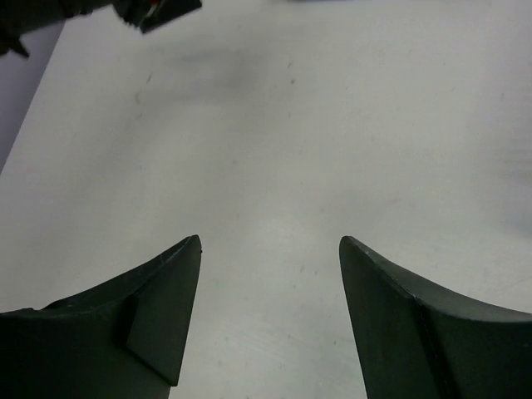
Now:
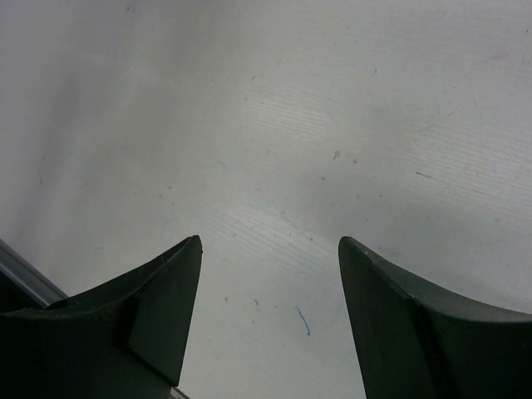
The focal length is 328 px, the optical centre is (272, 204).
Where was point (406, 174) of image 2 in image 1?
hidden
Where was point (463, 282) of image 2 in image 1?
hidden
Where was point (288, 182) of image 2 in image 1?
[270, 287]
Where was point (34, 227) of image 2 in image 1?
hidden
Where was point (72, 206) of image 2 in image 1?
hidden
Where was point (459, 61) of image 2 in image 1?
[377, 198]
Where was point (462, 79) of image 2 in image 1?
[380, 209]
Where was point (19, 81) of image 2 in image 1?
[39, 214]
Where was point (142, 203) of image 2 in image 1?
hidden
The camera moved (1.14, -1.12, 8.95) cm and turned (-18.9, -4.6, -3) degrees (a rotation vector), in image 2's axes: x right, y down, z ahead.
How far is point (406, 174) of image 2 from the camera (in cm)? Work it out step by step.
In image 1: hidden, so can't triangulate
Depth by eye: about 22.6 cm
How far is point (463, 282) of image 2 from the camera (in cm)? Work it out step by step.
In image 1: hidden, so can't triangulate
Depth by eye: about 21.1 cm
